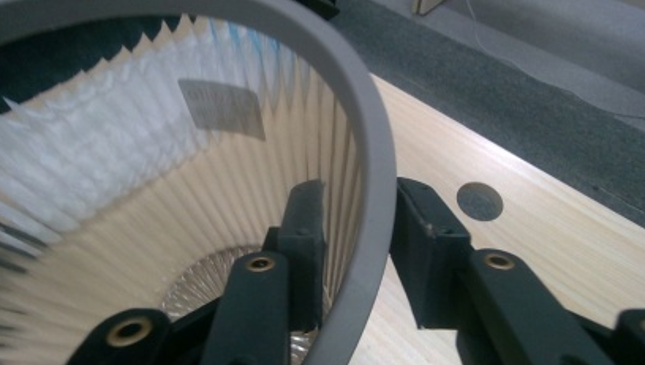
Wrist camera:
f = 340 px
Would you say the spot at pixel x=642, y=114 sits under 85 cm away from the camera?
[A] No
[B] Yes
A
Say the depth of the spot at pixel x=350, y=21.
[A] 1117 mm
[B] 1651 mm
B
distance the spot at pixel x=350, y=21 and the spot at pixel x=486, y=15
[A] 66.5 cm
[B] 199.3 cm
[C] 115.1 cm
A
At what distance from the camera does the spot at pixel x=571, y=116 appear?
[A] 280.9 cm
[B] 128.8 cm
B
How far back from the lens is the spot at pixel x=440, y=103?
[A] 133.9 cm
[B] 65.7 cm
A
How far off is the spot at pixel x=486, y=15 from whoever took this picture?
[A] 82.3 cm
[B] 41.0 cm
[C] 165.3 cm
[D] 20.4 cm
C
